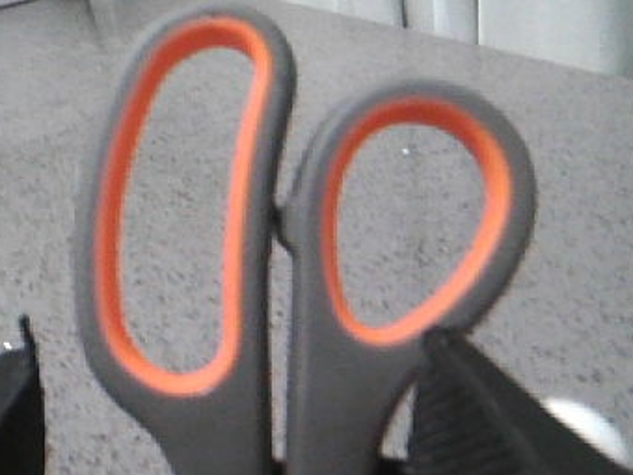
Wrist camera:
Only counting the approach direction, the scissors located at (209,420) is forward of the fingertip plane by 2.0 centimetres.
